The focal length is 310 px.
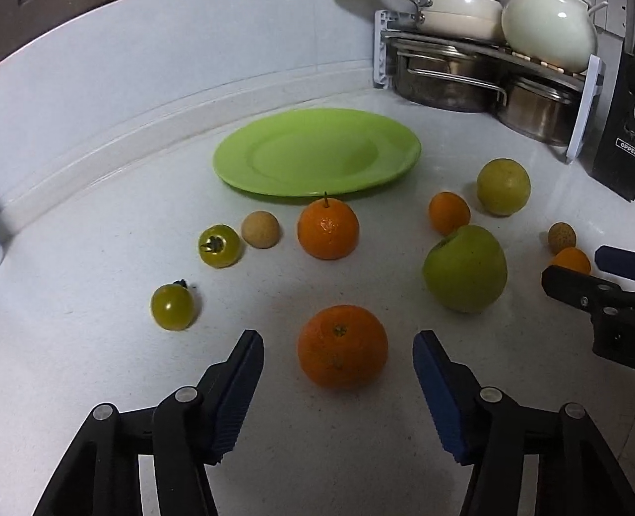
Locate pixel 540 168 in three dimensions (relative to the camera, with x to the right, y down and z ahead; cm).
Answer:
(28.0, -11.4, 29.8)

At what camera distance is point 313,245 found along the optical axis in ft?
0.637

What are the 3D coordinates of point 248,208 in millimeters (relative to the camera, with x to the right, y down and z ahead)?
(-61, -43, 259)

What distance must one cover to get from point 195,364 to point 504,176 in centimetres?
25.7

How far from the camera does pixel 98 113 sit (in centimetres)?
31.3

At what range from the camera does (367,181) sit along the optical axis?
244 mm

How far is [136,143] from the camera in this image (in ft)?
1.193

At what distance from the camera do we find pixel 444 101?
43.3 centimetres

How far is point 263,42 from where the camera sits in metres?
0.394

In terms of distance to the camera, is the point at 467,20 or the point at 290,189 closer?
the point at 290,189

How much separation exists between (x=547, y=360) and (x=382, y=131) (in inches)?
11.68

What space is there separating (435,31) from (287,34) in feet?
0.810

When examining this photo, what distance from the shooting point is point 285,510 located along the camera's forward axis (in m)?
0.100

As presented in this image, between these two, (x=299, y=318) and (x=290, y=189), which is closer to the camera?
(x=299, y=318)

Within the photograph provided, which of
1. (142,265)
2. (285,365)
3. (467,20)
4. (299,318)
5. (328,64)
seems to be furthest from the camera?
(328,64)

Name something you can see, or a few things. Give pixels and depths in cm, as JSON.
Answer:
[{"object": "green plate", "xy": [317, 152], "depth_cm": 31.9}]

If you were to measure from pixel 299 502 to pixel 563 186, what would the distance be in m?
0.396

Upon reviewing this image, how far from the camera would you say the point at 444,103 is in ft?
1.428
